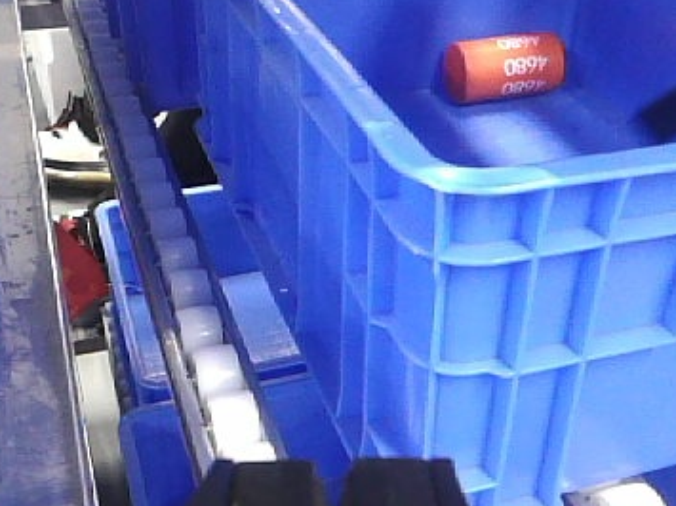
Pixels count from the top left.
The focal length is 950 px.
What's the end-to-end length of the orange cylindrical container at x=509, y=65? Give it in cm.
Around 8.7 cm long.

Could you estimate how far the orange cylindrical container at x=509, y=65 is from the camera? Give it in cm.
Looks like 68.5 cm.

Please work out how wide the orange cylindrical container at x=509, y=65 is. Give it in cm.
Just about 4.4 cm.

